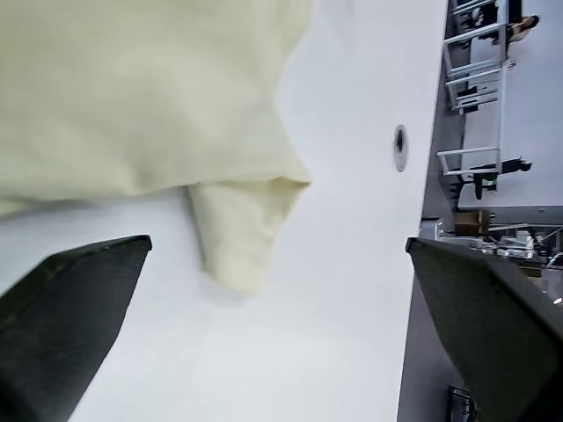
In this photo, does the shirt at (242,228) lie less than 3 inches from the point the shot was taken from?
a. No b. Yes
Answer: a
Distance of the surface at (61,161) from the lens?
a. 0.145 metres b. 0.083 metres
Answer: b
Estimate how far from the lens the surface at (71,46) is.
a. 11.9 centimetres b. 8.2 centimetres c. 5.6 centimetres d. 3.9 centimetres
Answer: b
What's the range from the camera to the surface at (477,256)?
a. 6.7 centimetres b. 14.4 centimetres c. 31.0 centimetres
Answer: a
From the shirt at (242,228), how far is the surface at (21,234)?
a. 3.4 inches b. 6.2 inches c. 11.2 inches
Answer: a
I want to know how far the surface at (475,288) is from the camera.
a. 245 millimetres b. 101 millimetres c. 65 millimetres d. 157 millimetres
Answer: c
